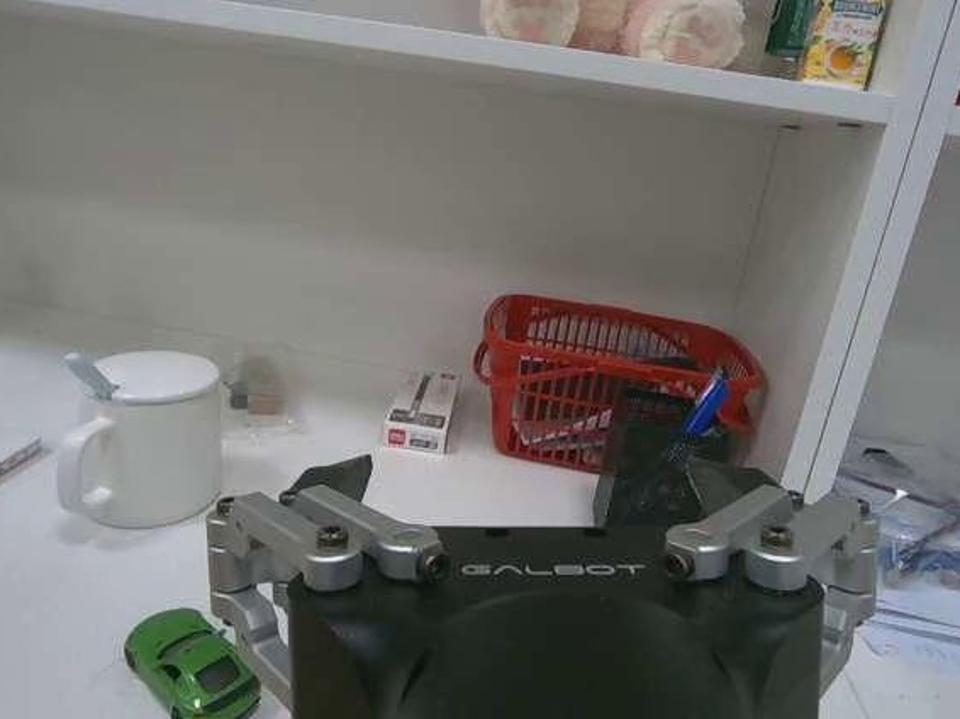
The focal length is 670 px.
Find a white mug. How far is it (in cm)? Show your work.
Location: (141, 465)
Endpoints: (139, 351), (139, 526)
Span in pixels = 526 - 351 = 175 px
True span ≈ 12.0 cm
Depth = focal length · true span / span in pixels = 670 · 12.0 / 175 = 45.9 cm
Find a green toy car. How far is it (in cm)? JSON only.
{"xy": [178, 655], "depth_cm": 32.1}
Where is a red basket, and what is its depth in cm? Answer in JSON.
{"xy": [563, 358], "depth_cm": 55.2}
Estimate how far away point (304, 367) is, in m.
0.74
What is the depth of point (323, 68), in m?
0.69
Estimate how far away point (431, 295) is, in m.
0.75
